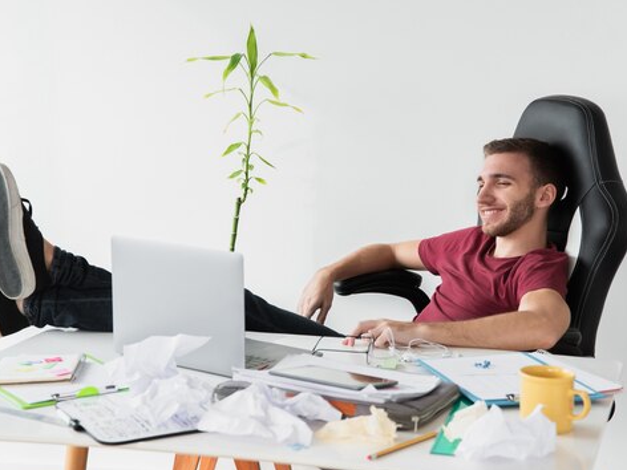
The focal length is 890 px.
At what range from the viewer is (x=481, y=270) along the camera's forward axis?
2.28 meters

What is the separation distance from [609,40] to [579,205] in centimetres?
69

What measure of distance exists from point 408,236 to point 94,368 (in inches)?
52.1

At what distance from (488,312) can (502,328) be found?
41 centimetres

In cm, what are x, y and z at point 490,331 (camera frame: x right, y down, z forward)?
(36, 19, 180)

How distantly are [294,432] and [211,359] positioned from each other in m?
0.36

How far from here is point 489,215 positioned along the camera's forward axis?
2254 mm

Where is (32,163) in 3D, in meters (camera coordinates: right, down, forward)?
(-0.90, -0.23, 2.85)

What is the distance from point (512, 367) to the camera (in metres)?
1.53

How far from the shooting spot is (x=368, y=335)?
1764mm

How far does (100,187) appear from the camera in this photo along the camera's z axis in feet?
9.35

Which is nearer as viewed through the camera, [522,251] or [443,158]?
[522,251]

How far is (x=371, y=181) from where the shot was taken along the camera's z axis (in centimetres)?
270

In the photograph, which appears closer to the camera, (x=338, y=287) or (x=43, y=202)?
(x=338, y=287)

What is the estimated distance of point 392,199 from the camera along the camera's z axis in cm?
270

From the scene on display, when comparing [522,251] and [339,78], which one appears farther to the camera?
[339,78]

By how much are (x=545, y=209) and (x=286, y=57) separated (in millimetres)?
951

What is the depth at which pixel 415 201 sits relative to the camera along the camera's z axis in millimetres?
2688

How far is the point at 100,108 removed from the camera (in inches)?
111

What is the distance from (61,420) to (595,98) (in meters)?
1.82

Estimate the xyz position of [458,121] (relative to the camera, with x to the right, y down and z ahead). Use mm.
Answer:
(428, -334, 2638)
